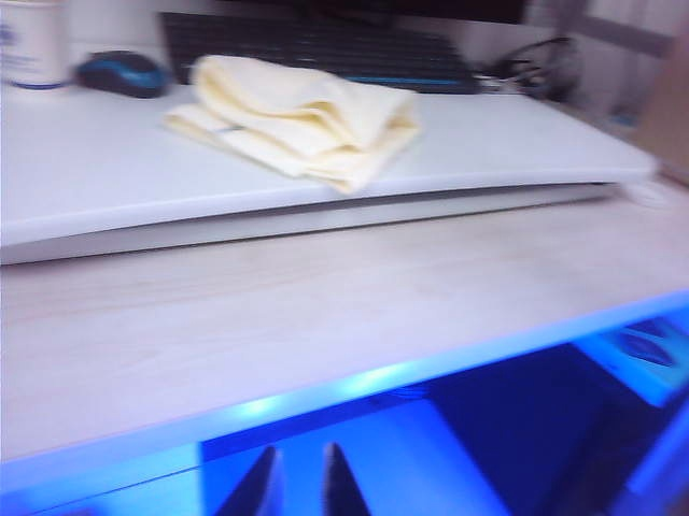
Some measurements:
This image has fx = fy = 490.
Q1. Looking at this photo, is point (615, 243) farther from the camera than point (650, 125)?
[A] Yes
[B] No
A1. B

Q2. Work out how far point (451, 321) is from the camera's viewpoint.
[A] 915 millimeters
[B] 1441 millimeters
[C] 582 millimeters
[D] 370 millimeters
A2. D

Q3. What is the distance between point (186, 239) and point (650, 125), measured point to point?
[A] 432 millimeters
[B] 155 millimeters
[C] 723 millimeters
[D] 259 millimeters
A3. C

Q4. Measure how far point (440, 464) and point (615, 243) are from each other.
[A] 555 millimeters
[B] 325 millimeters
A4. A

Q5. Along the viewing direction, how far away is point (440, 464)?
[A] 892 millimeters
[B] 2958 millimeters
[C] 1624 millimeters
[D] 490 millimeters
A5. A

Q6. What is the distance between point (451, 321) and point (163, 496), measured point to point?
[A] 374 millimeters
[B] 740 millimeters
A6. A

